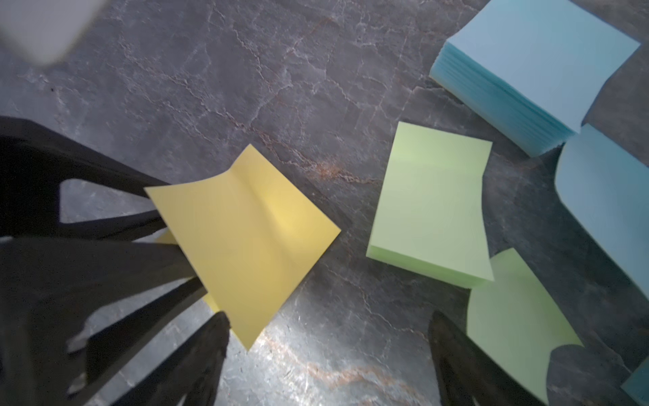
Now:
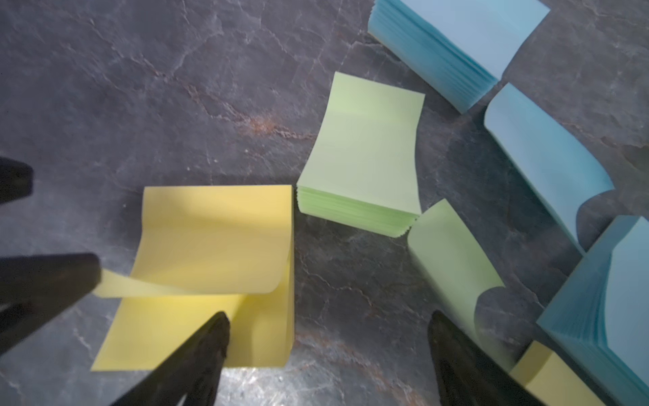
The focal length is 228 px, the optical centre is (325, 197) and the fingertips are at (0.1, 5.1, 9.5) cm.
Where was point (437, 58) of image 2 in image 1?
[507, 107]
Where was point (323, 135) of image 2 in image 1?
[388, 188]
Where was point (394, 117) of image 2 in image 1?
[459, 167]
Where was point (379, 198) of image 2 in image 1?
[449, 262]
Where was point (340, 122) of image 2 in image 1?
[405, 172]
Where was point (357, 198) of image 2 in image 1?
[427, 260]
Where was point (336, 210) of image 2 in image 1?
[402, 262]
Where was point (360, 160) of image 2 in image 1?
[427, 215]
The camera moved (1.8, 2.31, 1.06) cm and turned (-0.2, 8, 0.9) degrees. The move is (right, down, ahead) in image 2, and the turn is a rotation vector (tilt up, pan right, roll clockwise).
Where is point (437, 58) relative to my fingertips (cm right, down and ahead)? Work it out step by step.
In image 1: (507, 107)
Lens distortion: small
With the camera's turn undone = (507, 107) rotated by (0.2, -8, -0.9) degrees = (459, 112)
Disparity in y = 112 - 58 = 54 px
Pixels from centre = 112 - 197 = -85 px
Depth = (focal length * move down - pixels from centre * move ahead) / disparity = (228 * 2.31 - (-85) * 1.06) / 54 = (526.68 - (-90.1)) / 54 = 616.78 / 54 = 11.4 cm
Right of the camera ~ 5.6 cm
Down from the camera ~ -6.5 cm
From the fingertips = (right, down, depth) - fingertips = (5.6, -6.5, 11.4) - (0.1, 5.1, 9.5) = (5.5, -11.6, 1.9) cm
Between the fingers? no
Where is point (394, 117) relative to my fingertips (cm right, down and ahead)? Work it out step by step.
In image 1: (459, 167)
Lens distortion: small, but non-square pixels can throw off triangulation
Depth by eye ~ 12.5 cm
Right of the camera ~ 3.8 cm
Down from the camera ~ -4.1 cm
From the fingertips = (right, down, depth) - fingertips = (3.8, -4.1, 12.5) - (0.1, 5.1, 9.5) = (3.7, -9.2, 3.0) cm
Between the fingers? no
